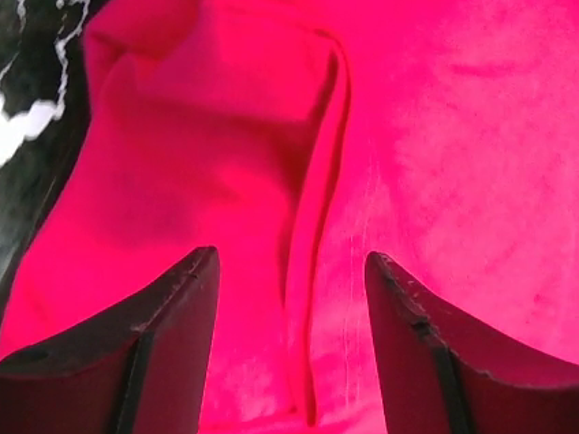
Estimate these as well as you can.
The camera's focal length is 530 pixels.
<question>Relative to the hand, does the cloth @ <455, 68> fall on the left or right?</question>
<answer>Right.</answer>
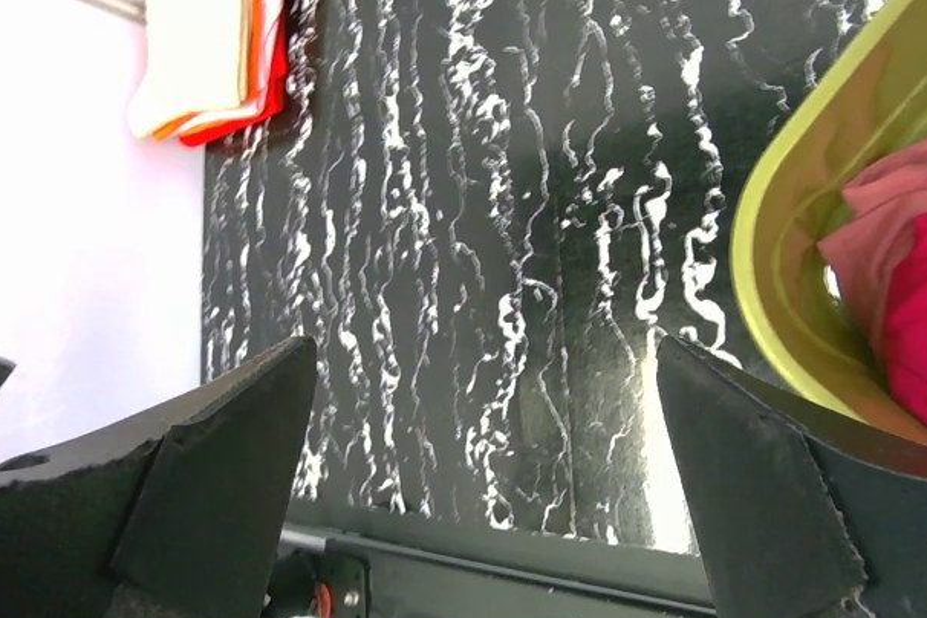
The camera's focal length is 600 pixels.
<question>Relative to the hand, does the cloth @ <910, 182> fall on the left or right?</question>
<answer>Right.</answer>
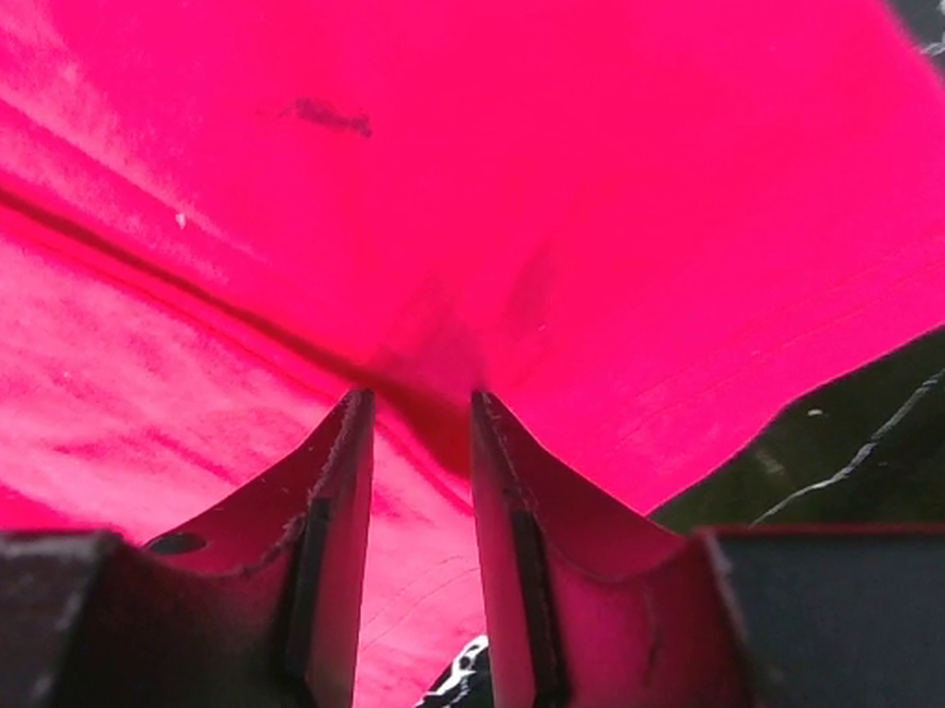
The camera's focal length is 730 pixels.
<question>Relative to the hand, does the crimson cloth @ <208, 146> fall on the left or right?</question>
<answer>Left.</answer>
